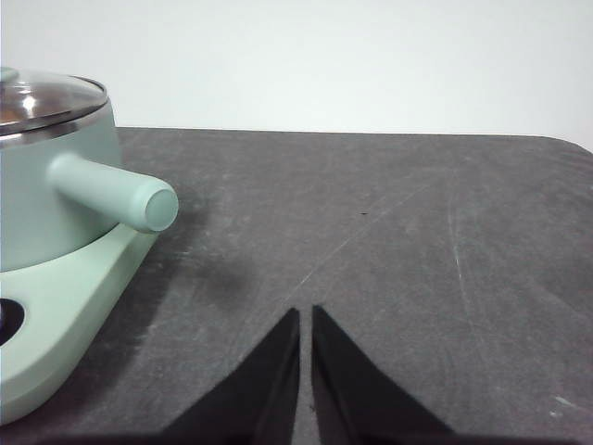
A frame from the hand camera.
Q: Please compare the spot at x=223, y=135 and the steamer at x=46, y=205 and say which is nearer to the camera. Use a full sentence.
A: Of the spot at x=223, y=135 and the steamer at x=46, y=205, nearest the camera position is the steamer at x=46, y=205.
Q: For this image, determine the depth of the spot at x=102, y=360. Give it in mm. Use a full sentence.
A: The distance from the camera to the spot at x=102, y=360 is 278mm.
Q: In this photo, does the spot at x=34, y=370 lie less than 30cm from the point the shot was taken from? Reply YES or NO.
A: YES
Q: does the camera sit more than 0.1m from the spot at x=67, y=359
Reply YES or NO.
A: YES
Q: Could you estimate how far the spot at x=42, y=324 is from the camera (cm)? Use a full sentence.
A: In camera coordinates, the spot at x=42, y=324 has a depth of 22.9cm.
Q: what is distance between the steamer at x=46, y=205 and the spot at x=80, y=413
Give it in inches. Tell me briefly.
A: Straight-line distance, the steamer at x=46, y=205 to the spot at x=80, y=413: 5.0in.
